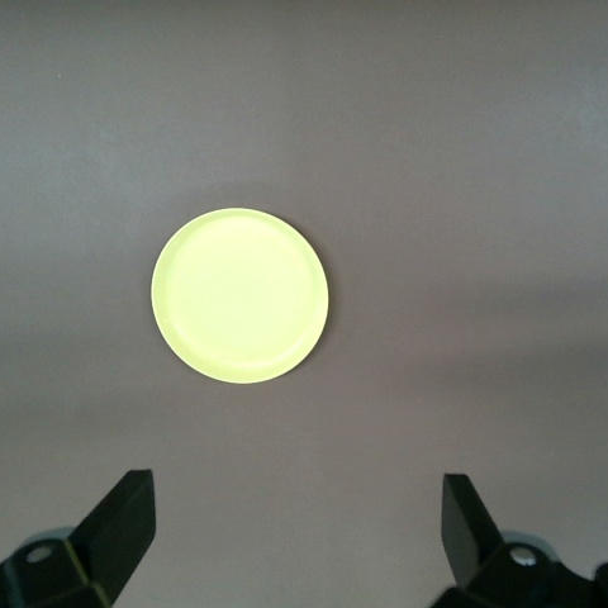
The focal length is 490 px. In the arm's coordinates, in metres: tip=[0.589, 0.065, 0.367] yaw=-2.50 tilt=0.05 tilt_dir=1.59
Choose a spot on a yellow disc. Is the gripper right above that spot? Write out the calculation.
Yellow disc: at (238, 290)
Where the gripper would land: (333, 306)
Error right in the picture ≈ -0.102 m
Error up in the picture ≈ 0.019 m
Picture right, in the arm's axes = (cos(yaw), sin(yaw)) = (cos(-2.50), sin(-2.50)) = (-0.801, -0.598)
Picture up, in the arm's axes = (-sin(yaw), cos(yaw)) = (0.598, -0.801)
Move = error right * picture right + error up * picture up = -0.102 * (-0.801, -0.598) + 0.019 * (0.598, -0.801) = (0.093, 0.046) m
Target = tip + move = (0.589, 0.065) + (0.093, 0.046) = (0.682, 0.111) m
Distance to move = sqrt(0.093^2 + 0.046^2) = 0.104 m
Lined up (within 0.02 m)? 0.104 >= 0.02, so no
